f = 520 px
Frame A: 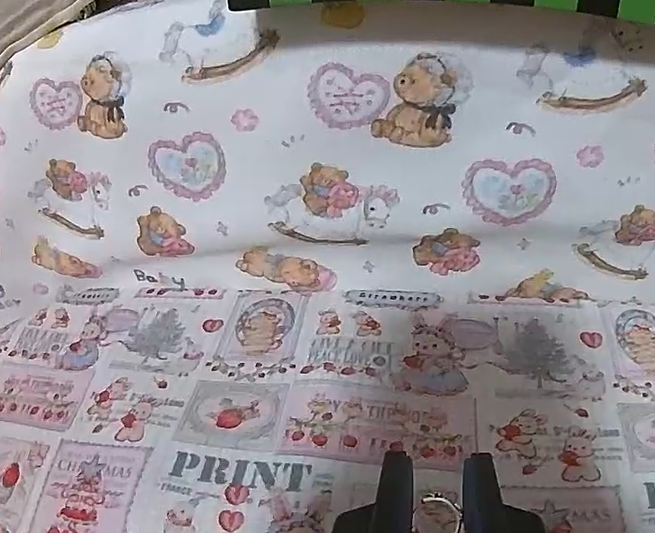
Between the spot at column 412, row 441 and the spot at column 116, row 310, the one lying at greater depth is the spot at column 116, row 310.
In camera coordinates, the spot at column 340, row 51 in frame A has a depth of 17.3 cm.
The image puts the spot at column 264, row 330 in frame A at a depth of 23.4 cm.
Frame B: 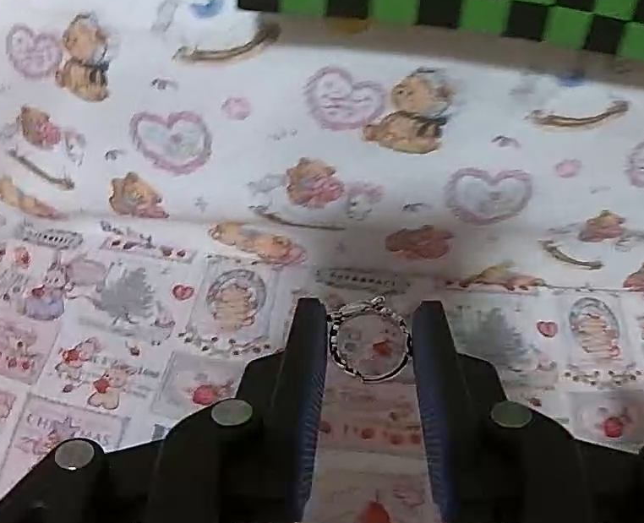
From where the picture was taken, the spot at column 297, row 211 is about 22.4 cm away.
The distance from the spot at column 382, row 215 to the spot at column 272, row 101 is 7.0 cm.
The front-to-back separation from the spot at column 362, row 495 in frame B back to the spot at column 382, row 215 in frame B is 4.1 cm.
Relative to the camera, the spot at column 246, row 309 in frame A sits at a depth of 24.8 cm.
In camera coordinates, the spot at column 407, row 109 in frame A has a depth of 18.2 cm.
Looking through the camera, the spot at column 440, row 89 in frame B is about 17.3 cm away.
